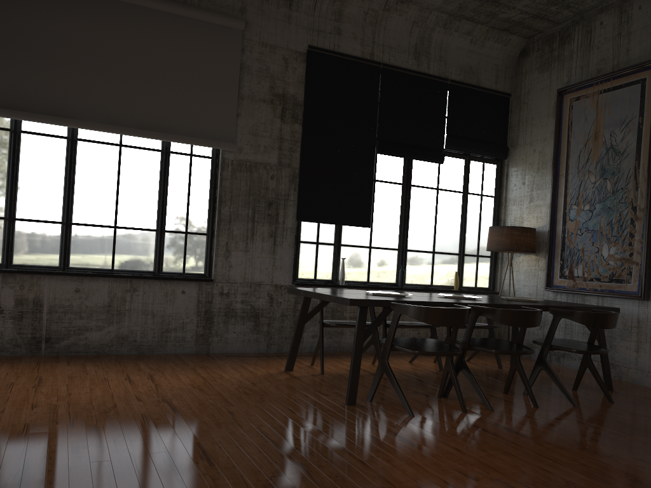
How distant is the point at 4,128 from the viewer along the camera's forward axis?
6.57 meters

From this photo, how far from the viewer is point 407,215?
8916 millimetres

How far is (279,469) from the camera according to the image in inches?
140

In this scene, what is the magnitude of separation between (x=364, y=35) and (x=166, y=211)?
13.0ft

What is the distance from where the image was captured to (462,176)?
939cm

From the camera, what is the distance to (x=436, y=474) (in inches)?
143

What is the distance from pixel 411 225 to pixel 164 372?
180 inches

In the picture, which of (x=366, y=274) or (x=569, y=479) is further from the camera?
(x=366, y=274)

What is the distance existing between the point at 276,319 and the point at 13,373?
132 inches

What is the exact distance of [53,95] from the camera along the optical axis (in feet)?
21.8

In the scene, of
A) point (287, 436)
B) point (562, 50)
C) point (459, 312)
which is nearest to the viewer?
point (287, 436)

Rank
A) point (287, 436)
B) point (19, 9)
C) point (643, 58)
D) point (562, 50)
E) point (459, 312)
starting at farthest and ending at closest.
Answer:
point (562, 50) > point (643, 58) > point (19, 9) > point (459, 312) > point (287, 436)

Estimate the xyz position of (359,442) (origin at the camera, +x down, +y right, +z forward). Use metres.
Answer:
(1.34, 0.25, 4.20)

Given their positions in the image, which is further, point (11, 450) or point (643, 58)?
point (643, 58)

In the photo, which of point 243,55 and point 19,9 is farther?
point 243,55

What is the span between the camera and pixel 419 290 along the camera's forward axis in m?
8.91

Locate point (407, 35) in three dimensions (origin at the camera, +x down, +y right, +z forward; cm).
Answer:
(-351, 127, 874)

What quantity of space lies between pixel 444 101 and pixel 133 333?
592 centimetres

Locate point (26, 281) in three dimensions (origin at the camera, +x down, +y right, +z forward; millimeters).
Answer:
(223, -3515, 6622)

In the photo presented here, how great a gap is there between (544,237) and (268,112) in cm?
468

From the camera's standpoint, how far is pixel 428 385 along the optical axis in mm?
6416

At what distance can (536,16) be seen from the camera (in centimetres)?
857

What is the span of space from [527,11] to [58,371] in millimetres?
8029
